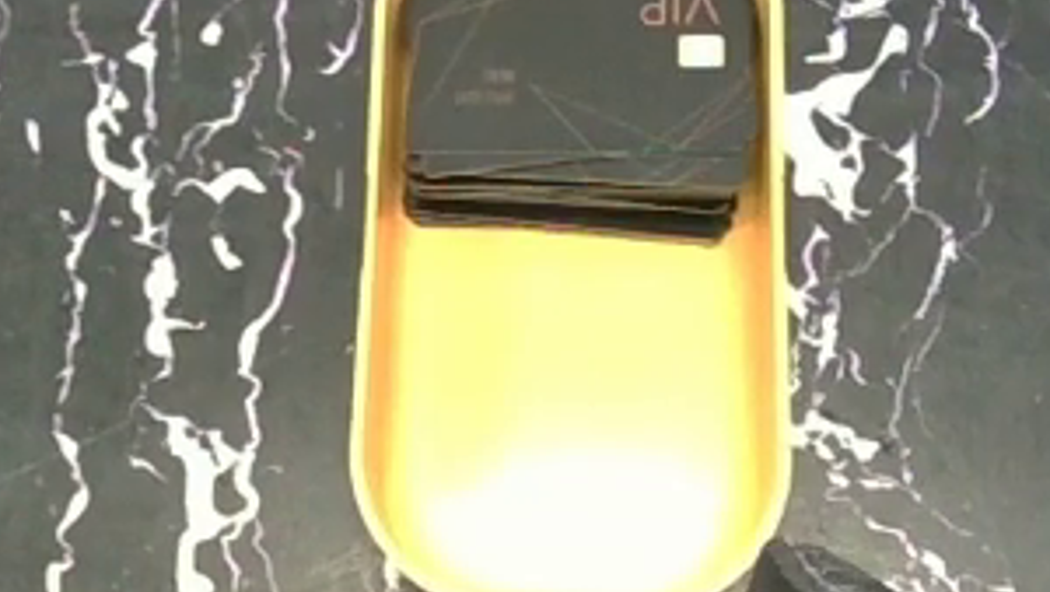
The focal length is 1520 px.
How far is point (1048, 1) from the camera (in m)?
0.415
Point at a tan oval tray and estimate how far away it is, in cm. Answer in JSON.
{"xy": [568, 457], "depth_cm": 39.2}
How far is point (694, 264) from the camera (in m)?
0.401
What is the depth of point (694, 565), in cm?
38.0
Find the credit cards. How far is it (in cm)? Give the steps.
Location: (579, 103)
Edge pixels: (407, 96), (754, 96)
Size in pixels = 754 - 407 = 347 px
Real size: about 8.8 cm
Depth = focal length * real size / size in pixels = 1520 * 8.8 / 347 = 38.5 cm
